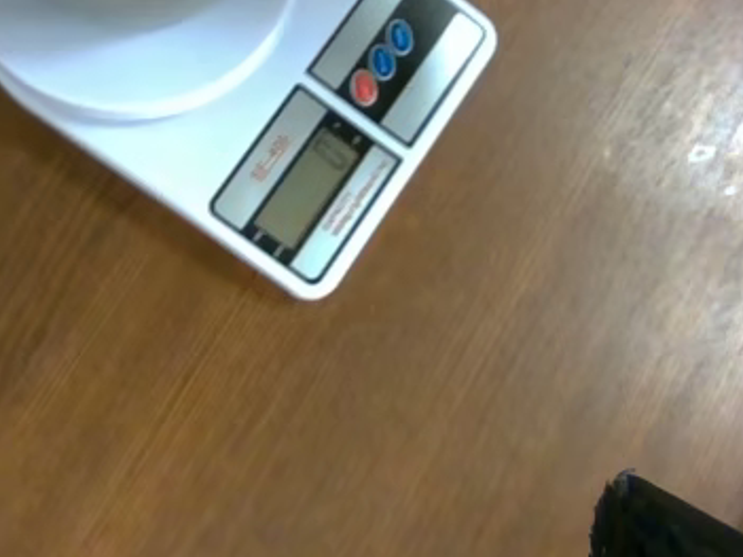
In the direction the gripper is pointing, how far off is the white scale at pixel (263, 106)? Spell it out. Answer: Twenty-two centimetres.
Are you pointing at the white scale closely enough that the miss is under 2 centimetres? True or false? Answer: True.
